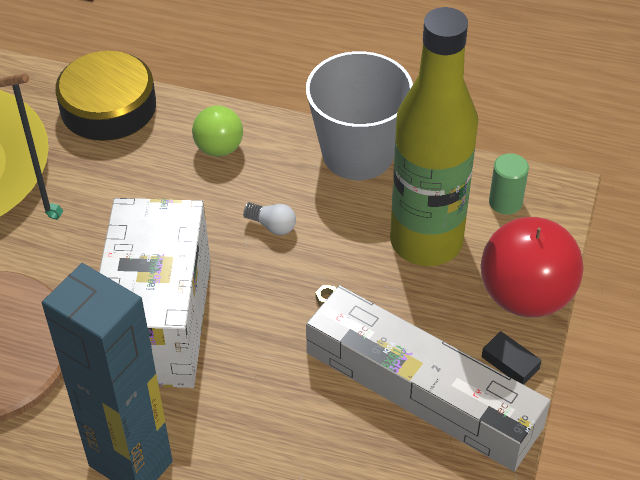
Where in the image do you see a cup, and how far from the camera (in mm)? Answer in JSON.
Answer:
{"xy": [357, 101], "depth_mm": 1118}

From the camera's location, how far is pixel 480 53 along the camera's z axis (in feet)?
7.571

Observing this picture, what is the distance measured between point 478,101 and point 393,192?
1.254m

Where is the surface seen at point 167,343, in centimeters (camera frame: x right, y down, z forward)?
(-10.9, 7.4, 92.7)

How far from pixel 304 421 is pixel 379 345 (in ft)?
0.258

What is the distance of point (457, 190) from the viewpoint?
98.0 centimetres

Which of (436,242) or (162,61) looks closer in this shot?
(436,242)

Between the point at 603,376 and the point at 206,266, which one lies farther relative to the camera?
the point at 603,376

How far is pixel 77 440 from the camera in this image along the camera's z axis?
944mm

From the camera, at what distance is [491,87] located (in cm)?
225.3

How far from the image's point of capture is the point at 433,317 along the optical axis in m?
1.011

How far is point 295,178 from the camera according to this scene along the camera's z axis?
110.4 centimetres

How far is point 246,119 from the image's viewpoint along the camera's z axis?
3.770 feet

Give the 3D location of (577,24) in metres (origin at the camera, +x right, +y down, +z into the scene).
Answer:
(0.466, -0.390, 2.354)

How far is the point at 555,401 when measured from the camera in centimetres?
184.9

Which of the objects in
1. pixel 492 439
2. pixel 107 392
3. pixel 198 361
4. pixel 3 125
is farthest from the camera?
pixel 3 125

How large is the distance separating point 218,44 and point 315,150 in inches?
49.04

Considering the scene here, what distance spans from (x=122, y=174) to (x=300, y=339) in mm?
230
